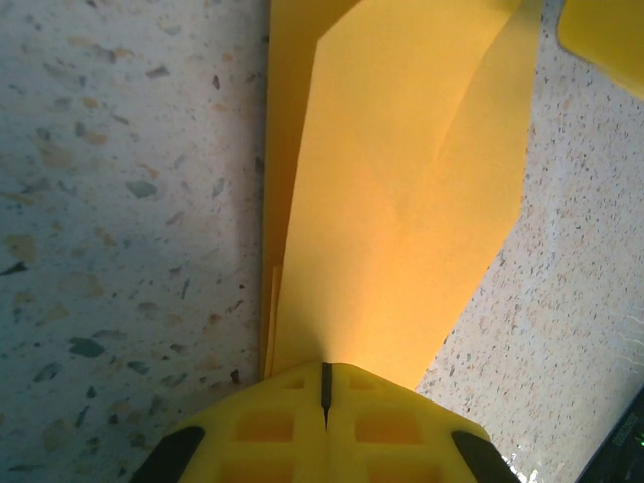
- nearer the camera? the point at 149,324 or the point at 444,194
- The point at 149,324, it seems.
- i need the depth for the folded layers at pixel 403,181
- About 0.095m from the camera.
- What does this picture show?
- A yellow gripper is at a folded piece of yellow-orange paper above a speckled surface, with parts of a yellow object and a dark object at the right edge.
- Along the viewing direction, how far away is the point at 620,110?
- About 0.175m from the camera.
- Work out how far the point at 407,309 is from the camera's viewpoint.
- It's about 0.109m away.
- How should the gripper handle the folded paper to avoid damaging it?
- Pinch it gently without crumpling it.
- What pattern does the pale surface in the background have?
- It is speckled with small flecks and chips in grey, tan and dark tones.
